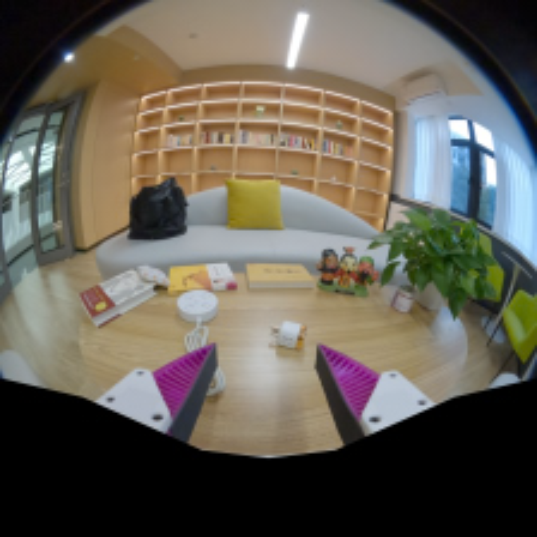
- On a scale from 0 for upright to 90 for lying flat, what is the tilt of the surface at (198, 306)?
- 89 deg
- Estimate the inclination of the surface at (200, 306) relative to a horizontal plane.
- 1 deg
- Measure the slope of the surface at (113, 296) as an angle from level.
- 2 deg
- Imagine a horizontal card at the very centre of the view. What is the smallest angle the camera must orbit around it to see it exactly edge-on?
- 25 deg
